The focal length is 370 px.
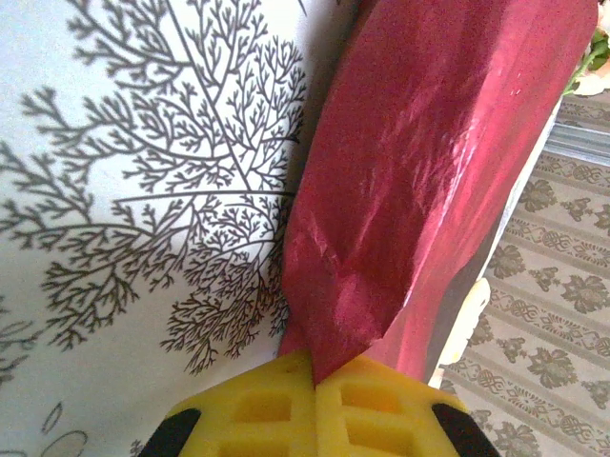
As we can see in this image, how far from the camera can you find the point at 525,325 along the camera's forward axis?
65.4 centimetres

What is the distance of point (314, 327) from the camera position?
7.6 centimetres

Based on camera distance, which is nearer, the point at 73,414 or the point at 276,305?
the point at 73,414

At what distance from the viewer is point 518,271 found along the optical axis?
68.4cm

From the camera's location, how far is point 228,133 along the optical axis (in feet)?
0.204

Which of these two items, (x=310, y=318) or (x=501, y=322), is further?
(x=501, y=322)

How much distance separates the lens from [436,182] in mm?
66

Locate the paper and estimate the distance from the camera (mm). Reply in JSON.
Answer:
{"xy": [429, 190], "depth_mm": 66}

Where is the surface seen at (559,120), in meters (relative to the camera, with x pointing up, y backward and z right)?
(0.200, -0.676, 0.462)

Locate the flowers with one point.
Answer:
(596,52)

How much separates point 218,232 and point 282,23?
38mm

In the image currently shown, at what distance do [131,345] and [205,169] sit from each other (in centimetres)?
3.2

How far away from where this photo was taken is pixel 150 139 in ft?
0.168

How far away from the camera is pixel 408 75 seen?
6.7 cm

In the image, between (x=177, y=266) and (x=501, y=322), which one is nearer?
(x=177, y=266)

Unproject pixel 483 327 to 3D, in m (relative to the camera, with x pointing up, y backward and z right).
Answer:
(-0.181, -0.682, 0.324)

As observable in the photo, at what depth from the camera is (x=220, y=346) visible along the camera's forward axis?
8.4cm

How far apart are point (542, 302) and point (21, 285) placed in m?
0.768
